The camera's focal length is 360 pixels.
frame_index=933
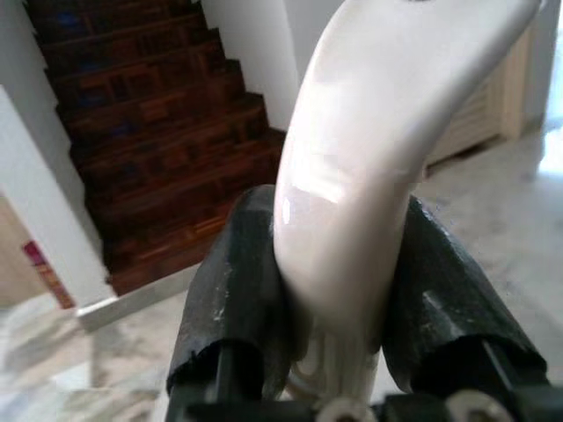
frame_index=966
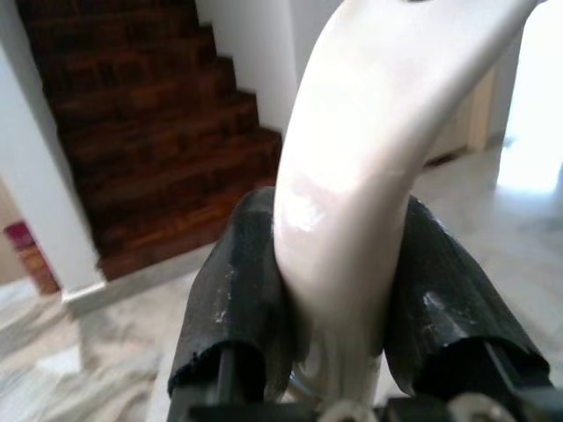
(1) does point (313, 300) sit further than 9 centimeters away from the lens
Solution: no
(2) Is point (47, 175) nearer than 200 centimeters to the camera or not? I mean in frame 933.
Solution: yes
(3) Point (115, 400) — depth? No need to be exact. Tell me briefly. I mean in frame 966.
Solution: Depth: 94 centimeters.
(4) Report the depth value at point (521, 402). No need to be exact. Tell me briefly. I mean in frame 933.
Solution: Its depth is about 8 centimeters.
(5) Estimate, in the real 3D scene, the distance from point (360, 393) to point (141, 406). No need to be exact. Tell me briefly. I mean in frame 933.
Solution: It's about 108 centimeters.
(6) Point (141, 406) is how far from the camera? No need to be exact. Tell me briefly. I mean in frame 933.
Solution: Point (141, 406) sits about 94 centimeters away.
